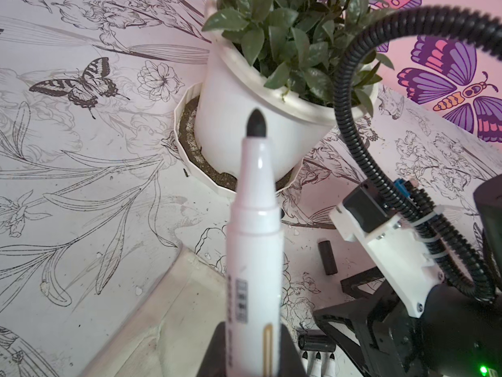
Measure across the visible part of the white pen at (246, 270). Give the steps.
Real span ≈ 1.2 cm
Opposite edges: (226, 270), (281, 270)
Apparent span = 281 - 226 = 55 px
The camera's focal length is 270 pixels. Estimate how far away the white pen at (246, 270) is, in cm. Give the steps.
Depth = focal length * real span / apparent span = 270 * 1.2 / 55 = 5.9 cm
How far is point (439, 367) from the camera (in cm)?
18.4
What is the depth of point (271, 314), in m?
0.061
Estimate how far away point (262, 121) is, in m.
0.060
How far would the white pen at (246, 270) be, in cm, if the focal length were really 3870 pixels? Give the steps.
Depth = focal length * real span / apparent span = 3870 * 1.2 / 55 = 84.4 cm
